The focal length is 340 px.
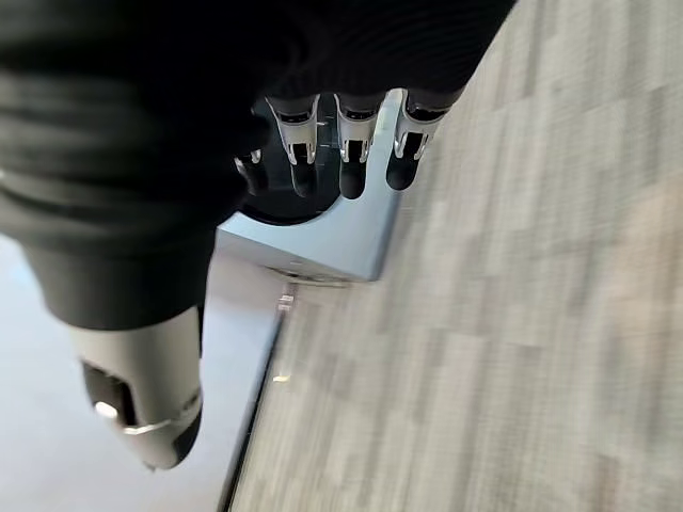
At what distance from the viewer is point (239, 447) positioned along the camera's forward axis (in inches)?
55.49

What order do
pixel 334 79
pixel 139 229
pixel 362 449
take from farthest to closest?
pixel 362 449 → pixel 334 79 → pixel 139 229

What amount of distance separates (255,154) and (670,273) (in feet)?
2.14

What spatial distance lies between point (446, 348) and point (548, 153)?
464 millimetres

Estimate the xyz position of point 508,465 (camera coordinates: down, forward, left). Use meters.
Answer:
(0.368, 0.639, -0.349)

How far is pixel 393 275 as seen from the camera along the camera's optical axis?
975mm

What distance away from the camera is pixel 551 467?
58.1cm

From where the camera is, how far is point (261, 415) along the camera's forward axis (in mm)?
1459

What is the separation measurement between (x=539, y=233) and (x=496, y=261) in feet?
0.32

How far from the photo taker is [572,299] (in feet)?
1.96

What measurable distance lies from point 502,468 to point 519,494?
4.6 centimetres

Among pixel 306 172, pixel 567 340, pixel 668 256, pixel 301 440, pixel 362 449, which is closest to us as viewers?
pixel 306 172

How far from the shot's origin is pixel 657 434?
478 mm

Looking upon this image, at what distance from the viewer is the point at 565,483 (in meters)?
0.56

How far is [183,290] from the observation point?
0.07 m

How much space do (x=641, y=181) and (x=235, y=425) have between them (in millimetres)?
1441

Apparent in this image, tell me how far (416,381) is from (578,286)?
41.5 centimetres

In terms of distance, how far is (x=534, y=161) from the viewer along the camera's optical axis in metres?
0.70

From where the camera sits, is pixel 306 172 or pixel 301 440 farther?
pixel 301 440

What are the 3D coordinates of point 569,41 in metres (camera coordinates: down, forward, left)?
(-0.473, 0.684, -0.501)

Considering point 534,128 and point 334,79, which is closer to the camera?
point 334,79

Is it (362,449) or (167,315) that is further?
(362,449)

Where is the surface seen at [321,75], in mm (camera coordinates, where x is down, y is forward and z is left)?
(-45, 77, 1)
